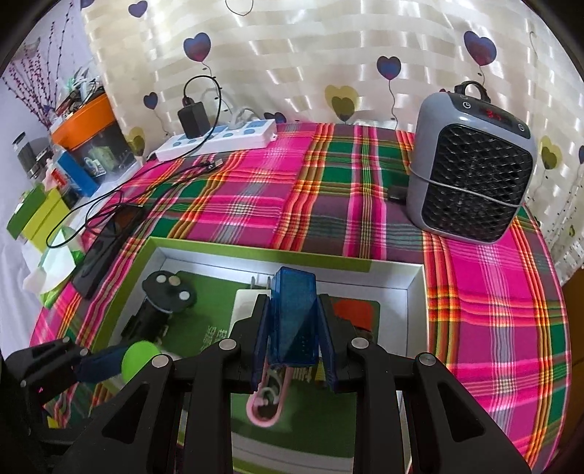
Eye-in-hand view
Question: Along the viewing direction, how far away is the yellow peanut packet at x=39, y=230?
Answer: I don't see any yellow peanut packet in this image.

